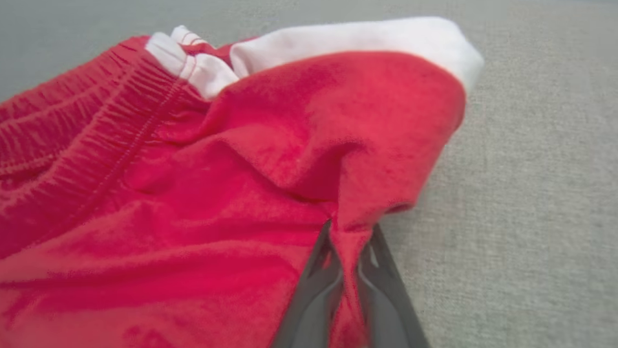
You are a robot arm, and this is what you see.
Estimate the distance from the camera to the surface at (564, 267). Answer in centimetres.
10.3 cm.
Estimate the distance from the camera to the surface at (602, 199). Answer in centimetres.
11.7 cm.
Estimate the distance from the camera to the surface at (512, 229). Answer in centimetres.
11.5 cm.
